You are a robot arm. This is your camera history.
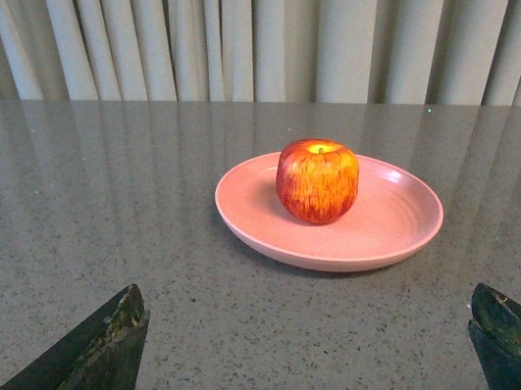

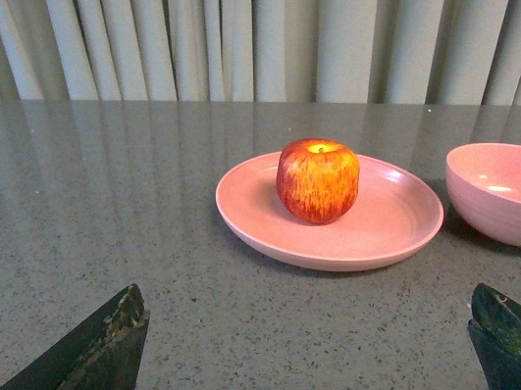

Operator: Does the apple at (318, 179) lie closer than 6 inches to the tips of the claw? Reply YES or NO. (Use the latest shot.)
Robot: NO
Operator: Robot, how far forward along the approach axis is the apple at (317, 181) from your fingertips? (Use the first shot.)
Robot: 7.8 inches in the pointing direction.
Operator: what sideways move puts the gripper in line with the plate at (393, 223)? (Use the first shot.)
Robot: Maybe 4.0 inches right.
